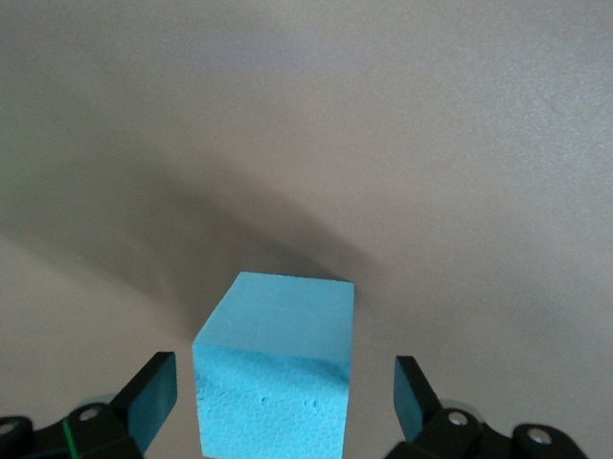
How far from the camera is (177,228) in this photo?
0.18m

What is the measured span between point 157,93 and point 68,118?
4.6cm

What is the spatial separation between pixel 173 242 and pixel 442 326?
142 millimetres

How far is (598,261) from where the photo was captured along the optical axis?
164 millimetres

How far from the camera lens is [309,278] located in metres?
0.18

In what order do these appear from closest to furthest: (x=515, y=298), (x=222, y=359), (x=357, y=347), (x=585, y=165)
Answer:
(x=222, y=359) < (x=585, y=165) < (x=515, y=298) < (x=357, y=347)

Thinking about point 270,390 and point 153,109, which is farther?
point 153,109

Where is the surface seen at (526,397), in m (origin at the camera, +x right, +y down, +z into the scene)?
(0.117, 0.088, 0.198)

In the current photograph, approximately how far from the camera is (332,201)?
0.17m

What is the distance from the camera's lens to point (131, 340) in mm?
216

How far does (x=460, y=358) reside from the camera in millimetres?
192

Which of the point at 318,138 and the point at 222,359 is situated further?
the point at 318,138

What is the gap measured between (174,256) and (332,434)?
0.372 feet

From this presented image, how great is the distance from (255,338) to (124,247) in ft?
0.33

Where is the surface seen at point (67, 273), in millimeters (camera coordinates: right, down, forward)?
(-133, 22, 202)

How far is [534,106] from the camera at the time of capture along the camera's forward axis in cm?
14.3

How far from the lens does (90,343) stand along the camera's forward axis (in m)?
0.22

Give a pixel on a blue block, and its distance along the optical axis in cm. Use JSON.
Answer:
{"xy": [273, 373], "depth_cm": 12.6}
